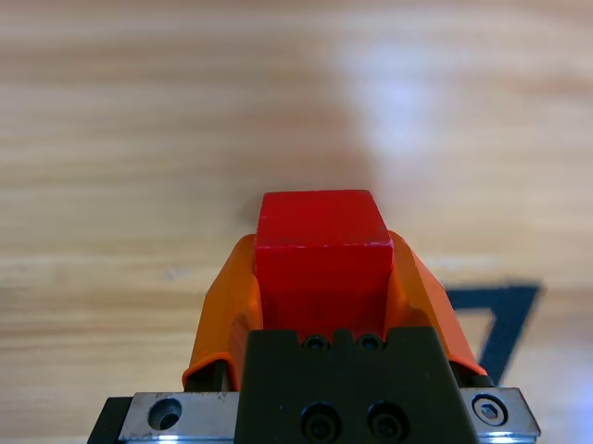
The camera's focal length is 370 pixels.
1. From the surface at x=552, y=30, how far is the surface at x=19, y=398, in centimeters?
33.1
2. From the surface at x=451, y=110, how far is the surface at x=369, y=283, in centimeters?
7.2
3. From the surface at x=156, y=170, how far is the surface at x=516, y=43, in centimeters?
13.8
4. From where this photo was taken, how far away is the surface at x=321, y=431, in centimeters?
6.5
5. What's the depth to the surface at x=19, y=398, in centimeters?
22.8
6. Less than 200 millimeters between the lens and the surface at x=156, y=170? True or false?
true
